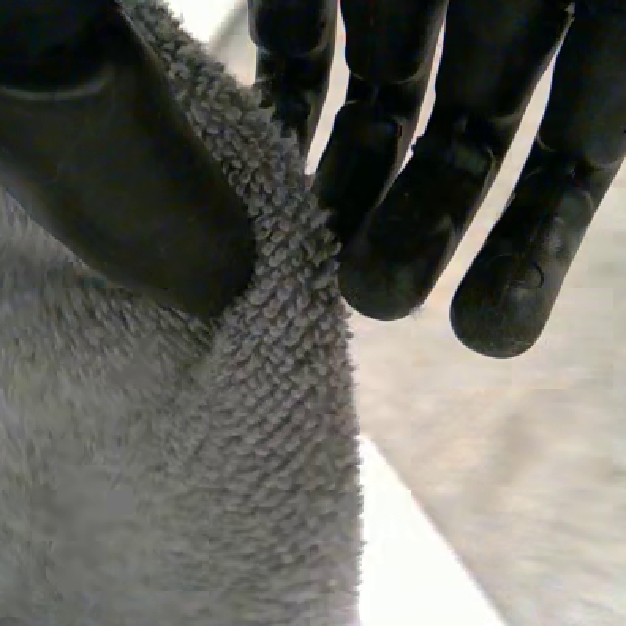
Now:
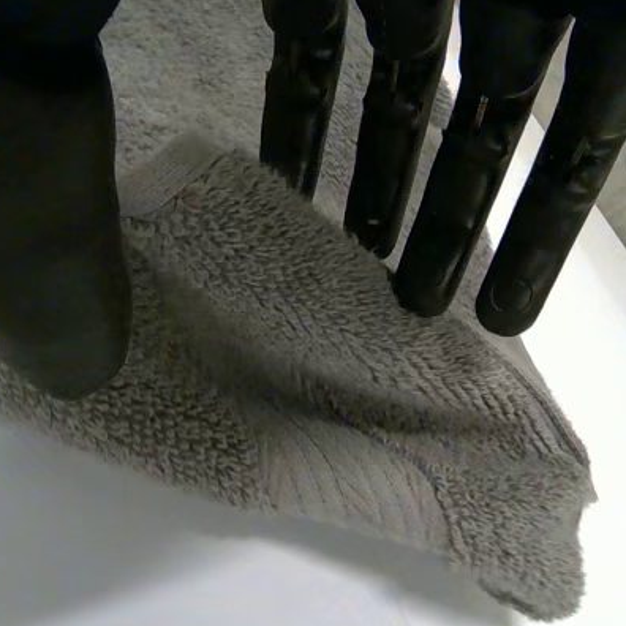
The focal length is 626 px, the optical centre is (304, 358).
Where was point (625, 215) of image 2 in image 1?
[428, 491]
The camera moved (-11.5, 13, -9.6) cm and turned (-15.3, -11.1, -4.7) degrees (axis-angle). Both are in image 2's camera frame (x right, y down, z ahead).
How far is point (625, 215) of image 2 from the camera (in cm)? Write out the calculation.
Same point in image 1: (428, 491)
Lens distortion: small
Without the rotation = (428, 491) rotated by (15.3, 11.1, 4.7) degrees = (552, 339)
Disparity in y = 339 - 215 = 124 px
Pixels from centre = 339 - 358 = -19 px
Depth = (focal length * move down - pixels from centre * move ahead) / disparity = (626 * 13 - (-19) * (-9.6)) / 124 = (8138 - 182.4) / 124 = 7955.6 / 124 = 64.2 cm
